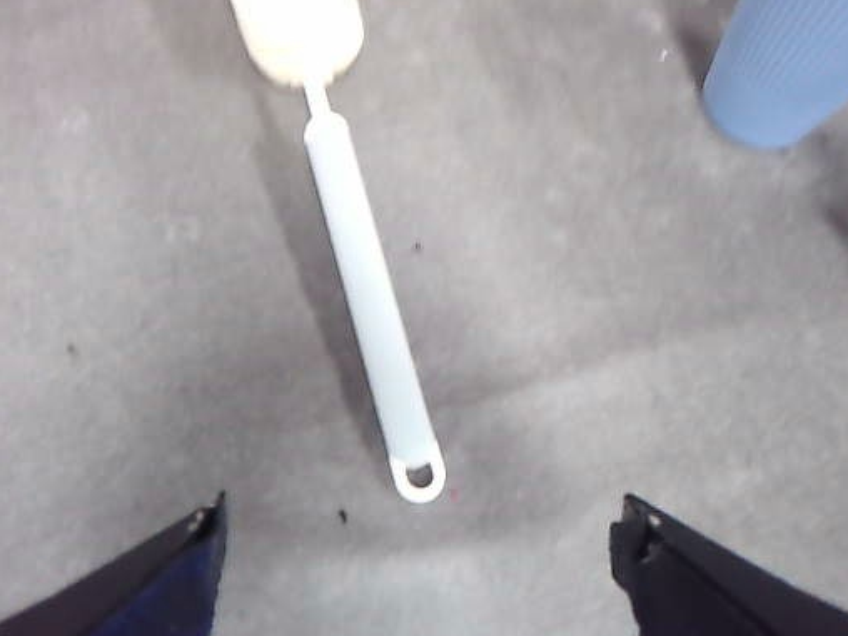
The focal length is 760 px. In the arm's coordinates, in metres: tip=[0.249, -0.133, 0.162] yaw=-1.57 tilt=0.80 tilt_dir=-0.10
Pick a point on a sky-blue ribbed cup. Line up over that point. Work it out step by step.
Sky-blue ribbed cup: pixel (813, 34)
Spot straight below the gripper: (381, 625)
Error right in the image ~ 0.157 m
Error up in the image ~ 0.206 m
Image right, in the arm's axes = (cos(yaw), sin(yaw)) = (cos(-1.57), sin(-1.57)) = (0.001, -1.000)
Image up, in the arm's axes = (-sin(yaw), cos(yaw)) = (1.000, 0.001)
Move = error right * image right + error up * image up = 0.157 * (0.001, -1.000) + 0.206 * (1.000, 0.001) = (0.206, -0.157) m
Target = tip + move = (0.249, -0.133) + (0.206, -0.157) = (0.455, -0.290) m
Distance to move = sqrt(0.206**2 + (-0.157)**2) = 0.259 m
Lined up to begin with (within 0.02 m)? 0.259 >= 0.02, so no
